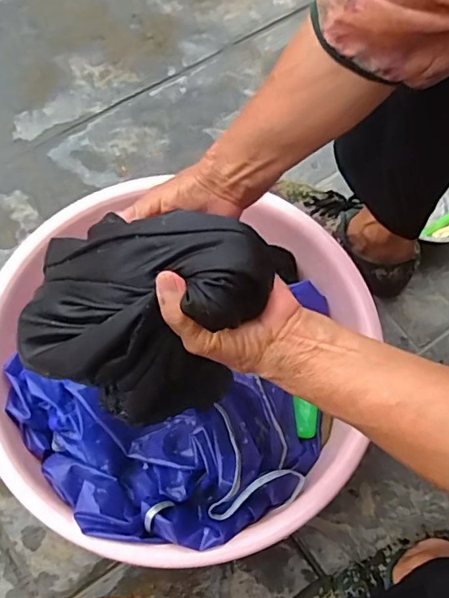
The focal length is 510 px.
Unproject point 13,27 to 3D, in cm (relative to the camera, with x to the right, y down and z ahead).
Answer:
(-36.4, -44.0, 101.4)

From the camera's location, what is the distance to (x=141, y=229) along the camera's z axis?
35.9cm

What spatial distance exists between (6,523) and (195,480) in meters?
0.289

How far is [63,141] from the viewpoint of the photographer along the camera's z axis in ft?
2.930

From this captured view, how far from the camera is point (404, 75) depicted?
0.403 metres

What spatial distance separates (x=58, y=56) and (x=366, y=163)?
607 millimetres

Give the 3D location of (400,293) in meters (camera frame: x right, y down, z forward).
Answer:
(0.258, 0.006, 0.760)

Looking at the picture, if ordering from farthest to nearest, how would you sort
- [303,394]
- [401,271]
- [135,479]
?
1. [401,271]
2. [135,479]
3. [303,394]

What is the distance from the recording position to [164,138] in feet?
2.945

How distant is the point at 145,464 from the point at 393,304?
439mm

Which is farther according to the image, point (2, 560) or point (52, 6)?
point (52, 6)

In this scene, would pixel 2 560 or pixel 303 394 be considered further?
pixel 2 560

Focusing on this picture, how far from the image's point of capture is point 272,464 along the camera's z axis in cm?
52.0

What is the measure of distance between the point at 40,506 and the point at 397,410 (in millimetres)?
367

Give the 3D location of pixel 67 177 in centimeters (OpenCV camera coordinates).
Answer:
(-24.4, -16.9, 86.0)

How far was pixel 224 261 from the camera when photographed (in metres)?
0.333

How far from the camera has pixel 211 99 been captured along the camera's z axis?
93.8cm

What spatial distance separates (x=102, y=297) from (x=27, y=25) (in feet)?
2.718

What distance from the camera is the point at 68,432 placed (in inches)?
20.78

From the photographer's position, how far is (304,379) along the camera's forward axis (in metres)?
0.355

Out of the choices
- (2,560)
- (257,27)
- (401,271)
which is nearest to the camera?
(2,560)

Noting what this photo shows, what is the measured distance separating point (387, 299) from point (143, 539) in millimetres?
489

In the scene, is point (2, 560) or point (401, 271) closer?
point (2, 560)
